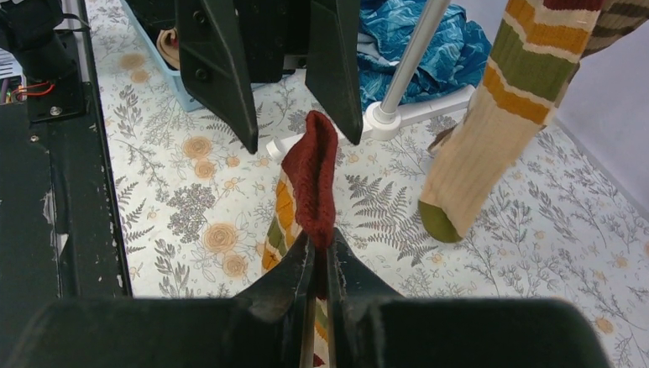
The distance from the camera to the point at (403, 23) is sixty-seven centimetres.
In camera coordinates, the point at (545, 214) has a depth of fifty-three centimetres.
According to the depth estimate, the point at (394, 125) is fifty-five centimetres from the camera.
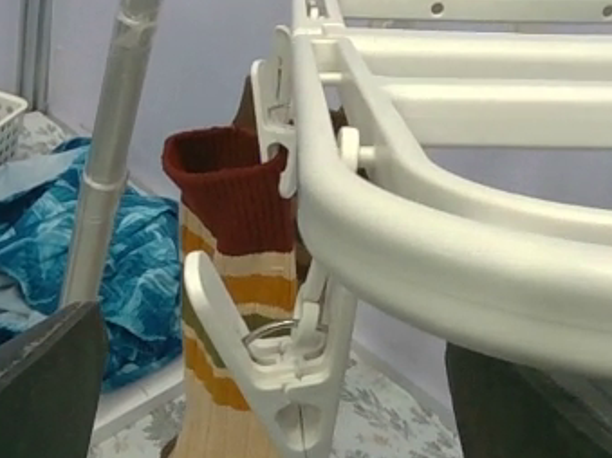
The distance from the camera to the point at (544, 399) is ten centimetres.
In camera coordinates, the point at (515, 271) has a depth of eight centimetres.
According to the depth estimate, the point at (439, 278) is eight centimetres from the camera.
